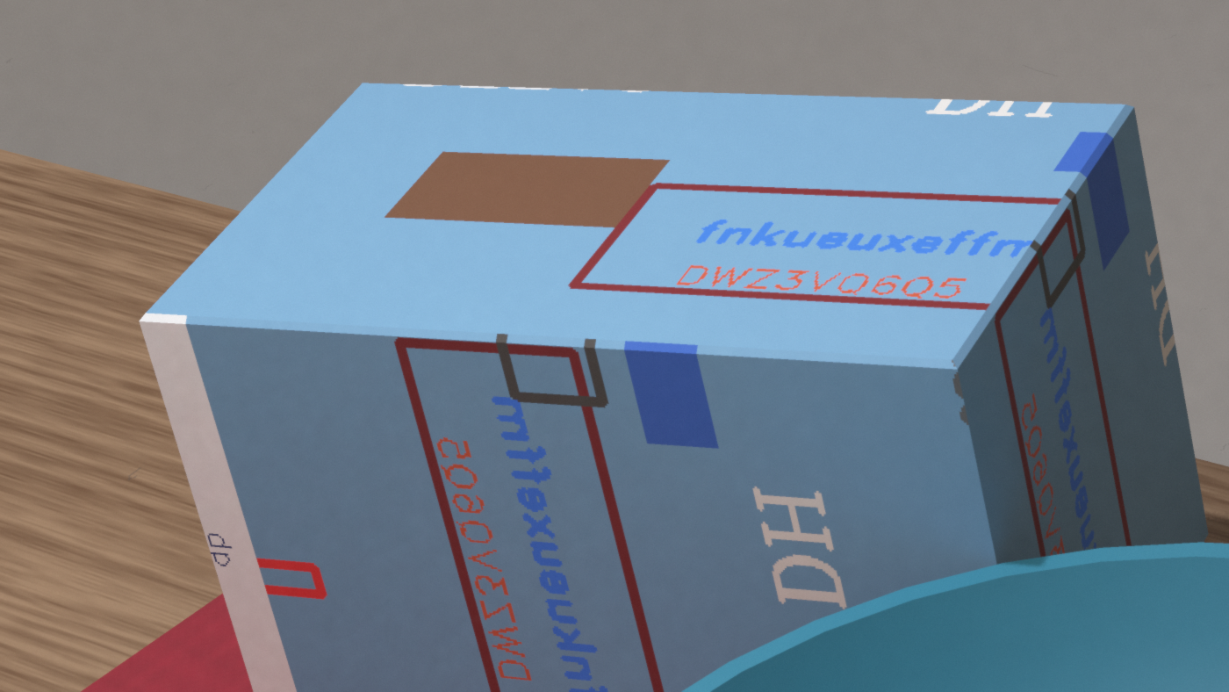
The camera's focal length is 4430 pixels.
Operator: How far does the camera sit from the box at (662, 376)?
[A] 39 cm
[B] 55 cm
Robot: B
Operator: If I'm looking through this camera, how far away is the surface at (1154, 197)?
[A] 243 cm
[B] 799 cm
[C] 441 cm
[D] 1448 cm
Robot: A
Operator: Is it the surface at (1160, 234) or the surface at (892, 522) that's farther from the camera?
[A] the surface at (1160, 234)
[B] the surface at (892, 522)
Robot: A
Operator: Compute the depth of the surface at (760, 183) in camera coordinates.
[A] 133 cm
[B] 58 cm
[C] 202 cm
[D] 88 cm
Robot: B
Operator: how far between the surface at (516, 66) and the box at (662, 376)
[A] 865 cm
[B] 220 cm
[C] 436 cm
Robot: B
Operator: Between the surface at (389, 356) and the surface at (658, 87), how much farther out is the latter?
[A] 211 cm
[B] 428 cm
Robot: A
